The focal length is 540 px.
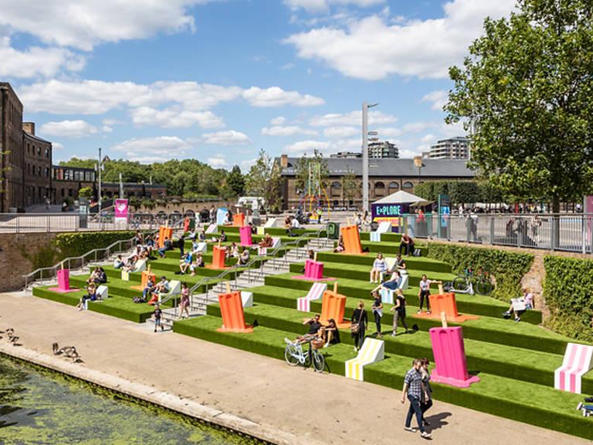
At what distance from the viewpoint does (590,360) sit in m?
13.7

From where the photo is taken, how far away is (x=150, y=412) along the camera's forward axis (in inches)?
507

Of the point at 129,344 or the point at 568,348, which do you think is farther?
the point at 129,344

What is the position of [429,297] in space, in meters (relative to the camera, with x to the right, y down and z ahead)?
(4.38, 2.48, 17.97)

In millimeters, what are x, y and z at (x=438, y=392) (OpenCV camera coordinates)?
(3459, 4166, 13341)

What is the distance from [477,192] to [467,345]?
65.5 m

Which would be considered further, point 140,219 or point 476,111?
point 140,219

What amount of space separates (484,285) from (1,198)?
49828mm

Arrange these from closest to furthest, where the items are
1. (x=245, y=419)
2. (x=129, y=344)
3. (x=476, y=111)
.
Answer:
(x=245, y=419), (x=129, y=344), (x=476, y=111)

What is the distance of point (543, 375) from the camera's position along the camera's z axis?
13418 millimetres

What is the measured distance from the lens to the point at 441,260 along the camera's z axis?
2301 cm

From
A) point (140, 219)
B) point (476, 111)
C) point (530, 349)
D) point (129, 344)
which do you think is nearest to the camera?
point (530, 349)

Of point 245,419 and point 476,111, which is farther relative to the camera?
point 476,111

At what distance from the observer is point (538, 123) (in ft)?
65.3

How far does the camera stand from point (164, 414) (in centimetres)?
1278

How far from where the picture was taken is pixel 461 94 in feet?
76.1

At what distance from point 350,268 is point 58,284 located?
52.4ft

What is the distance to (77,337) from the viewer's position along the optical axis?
64.2 ft

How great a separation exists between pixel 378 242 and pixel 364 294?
6896 mm

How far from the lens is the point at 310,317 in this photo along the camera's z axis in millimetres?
19168

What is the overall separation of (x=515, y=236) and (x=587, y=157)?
4274mm

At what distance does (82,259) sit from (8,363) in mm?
17141

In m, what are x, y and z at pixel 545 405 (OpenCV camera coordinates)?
(5.41, 3.98, 11.95)
